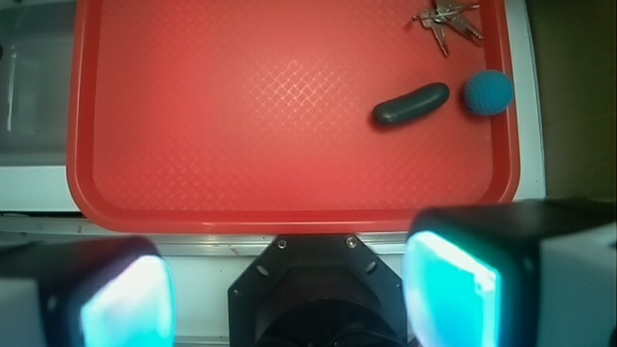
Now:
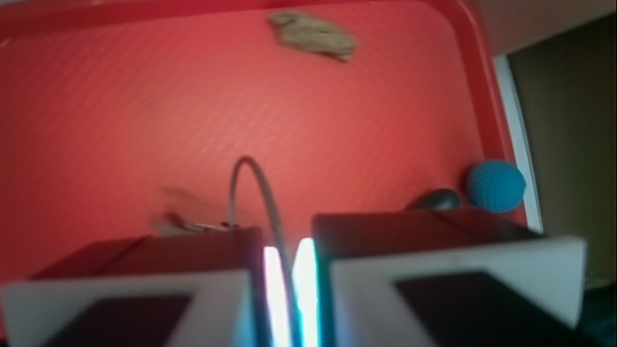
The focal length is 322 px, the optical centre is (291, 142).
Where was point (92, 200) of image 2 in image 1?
[181, 47]
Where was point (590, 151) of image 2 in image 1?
[584, 73]
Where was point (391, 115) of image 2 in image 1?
[406, 26]
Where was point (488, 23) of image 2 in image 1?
out of view
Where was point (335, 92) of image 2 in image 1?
[362, 3]
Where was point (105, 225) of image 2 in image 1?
[186, 64]
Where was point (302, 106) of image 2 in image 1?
[335, 8]
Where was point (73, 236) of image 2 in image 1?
[164, 68]
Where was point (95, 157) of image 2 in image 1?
[188, 21]
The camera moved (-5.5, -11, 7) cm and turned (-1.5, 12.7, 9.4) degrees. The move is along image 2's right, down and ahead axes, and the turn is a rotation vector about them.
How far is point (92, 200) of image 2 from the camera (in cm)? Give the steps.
Same point in image 1: (181, 47)
Lens distortion: too large to triangulate
Depth: about 19.5 cm
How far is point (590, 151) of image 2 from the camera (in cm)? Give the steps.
Same point in image 1: (584, 73)
Lens distortion: too large to triangulate
Depth: about 23.0 cm
